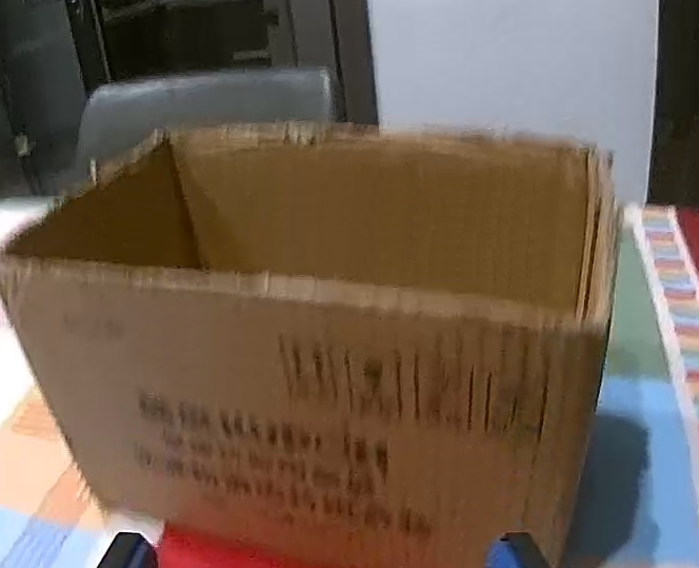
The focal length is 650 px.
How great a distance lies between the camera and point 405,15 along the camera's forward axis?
1.270m

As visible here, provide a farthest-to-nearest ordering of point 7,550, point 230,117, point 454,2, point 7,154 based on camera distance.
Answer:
1. point 7,154
2. point 454,2
3. point 230,117
4. point 7,550

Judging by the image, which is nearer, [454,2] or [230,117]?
[230,117]

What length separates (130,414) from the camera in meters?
0.251

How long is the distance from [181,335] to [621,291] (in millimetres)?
352

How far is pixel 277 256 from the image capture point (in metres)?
0.366

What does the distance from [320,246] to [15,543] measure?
0.233 meters

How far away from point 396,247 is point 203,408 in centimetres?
14.5

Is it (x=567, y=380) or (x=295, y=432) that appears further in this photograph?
(x=295, y=432)

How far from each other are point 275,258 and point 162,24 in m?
3.503

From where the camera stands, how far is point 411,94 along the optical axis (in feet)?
4.462

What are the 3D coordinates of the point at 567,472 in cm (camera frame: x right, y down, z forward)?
(6.9, 5.7, 18.8)

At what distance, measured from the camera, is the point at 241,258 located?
37.7cm

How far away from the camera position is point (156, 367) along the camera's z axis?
0.745ft

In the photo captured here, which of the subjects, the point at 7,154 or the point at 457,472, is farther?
the point at 7,154

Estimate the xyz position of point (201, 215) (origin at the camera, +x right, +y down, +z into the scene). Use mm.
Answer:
(-85, -41, 369)

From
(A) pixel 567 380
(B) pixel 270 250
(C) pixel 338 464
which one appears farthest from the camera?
(B) pixel 270 250

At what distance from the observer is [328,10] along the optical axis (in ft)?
4.529

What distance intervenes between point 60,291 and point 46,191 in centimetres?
185.9

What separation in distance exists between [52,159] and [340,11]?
1.019m

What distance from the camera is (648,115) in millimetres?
1240

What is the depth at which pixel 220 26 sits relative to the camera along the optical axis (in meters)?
3.348

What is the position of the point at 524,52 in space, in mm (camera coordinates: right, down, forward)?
(360, -483, 1249)
